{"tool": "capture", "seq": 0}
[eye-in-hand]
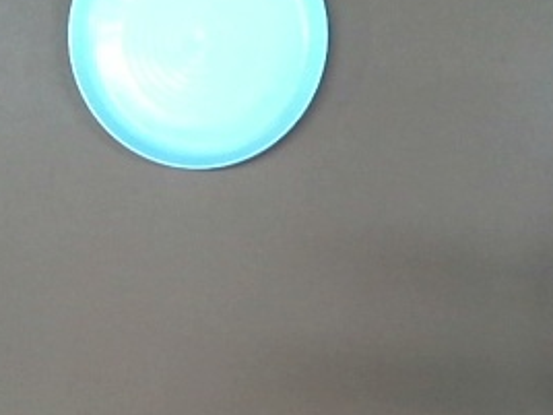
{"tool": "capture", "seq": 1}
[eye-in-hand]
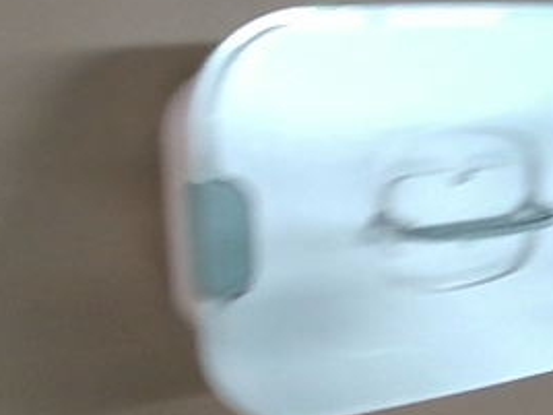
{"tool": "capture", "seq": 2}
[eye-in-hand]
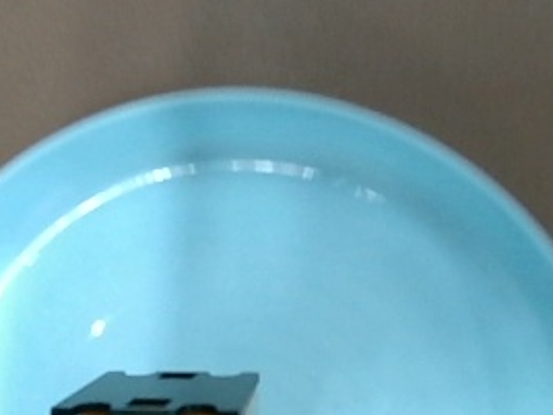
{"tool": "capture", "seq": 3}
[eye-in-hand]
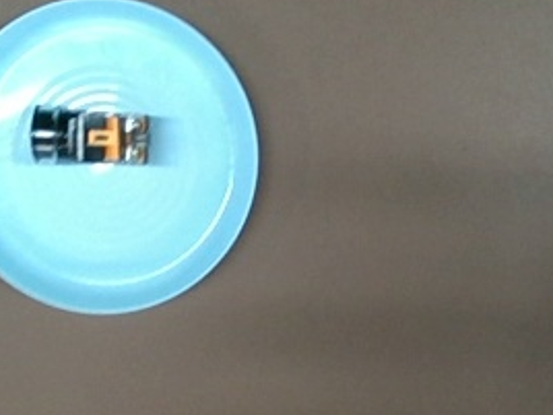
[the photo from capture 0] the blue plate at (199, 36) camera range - 0.59 meters.
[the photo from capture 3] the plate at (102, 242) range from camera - 0.49 meters.
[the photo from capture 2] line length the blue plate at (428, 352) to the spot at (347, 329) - 0.02 meters.
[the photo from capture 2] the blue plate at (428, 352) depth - 0.20 meters.
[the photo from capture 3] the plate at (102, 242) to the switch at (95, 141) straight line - 0.07 meters.
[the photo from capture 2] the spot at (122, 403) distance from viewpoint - 0.12 meters.
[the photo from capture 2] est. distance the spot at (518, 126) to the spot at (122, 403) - 0.14 meters.
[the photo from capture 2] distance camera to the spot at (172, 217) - 0.20 meters.
